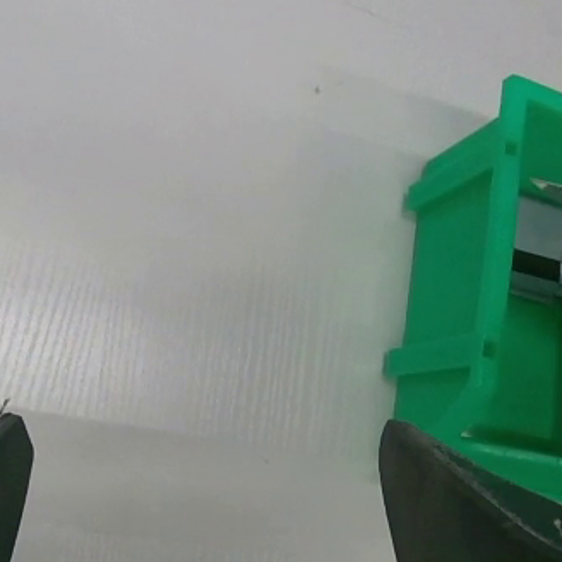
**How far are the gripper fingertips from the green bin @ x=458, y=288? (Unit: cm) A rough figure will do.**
~20 centimeters

